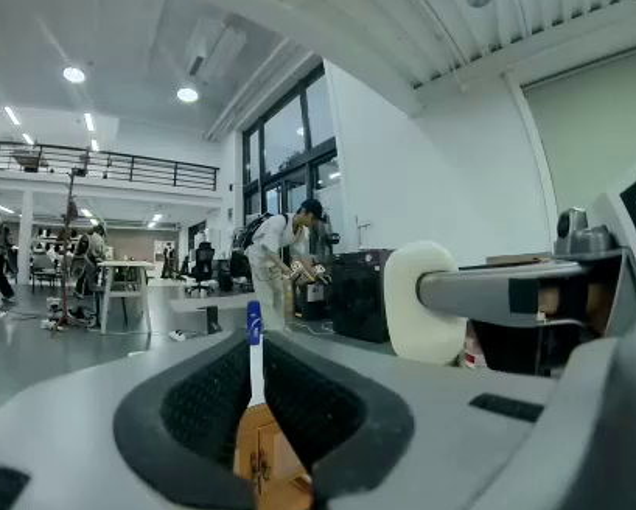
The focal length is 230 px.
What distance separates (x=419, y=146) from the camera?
2.60 meters

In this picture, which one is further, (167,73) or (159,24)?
(167,73)

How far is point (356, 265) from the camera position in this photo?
7.790 feet

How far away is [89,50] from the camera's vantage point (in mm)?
2375

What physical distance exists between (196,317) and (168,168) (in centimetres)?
513.1

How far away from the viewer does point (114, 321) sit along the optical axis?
221.4 centimetres

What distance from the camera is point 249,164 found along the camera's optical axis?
597.2 cm

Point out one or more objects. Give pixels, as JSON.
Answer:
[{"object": "soap", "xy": [408, 314]}]

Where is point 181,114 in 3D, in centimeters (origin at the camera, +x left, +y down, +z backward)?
(390.8, -415.8, -534.3)

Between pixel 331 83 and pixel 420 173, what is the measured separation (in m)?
2.19

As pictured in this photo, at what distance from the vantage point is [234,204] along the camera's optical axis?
5.93 m

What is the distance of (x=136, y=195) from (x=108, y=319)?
4161 mm

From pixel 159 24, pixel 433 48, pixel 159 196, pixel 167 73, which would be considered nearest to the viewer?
pixel 433 48

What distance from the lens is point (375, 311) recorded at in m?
2.27

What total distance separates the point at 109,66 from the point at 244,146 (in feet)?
14.06

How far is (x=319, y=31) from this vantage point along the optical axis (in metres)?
1.25

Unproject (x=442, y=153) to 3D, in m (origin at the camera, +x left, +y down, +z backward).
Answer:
(-1.425, -1.063, -2.428)

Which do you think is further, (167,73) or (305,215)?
(167,73)
